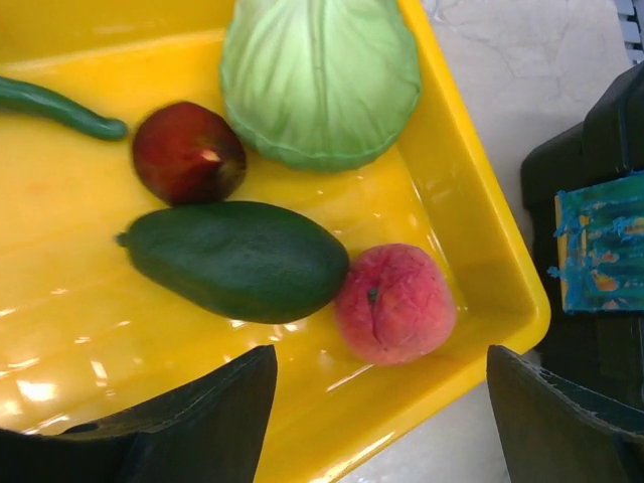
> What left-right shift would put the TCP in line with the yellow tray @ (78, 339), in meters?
Left by 0.142 m
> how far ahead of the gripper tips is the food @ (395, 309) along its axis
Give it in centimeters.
4.8 cm
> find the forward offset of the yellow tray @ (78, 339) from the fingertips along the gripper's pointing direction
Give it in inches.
1.5 in
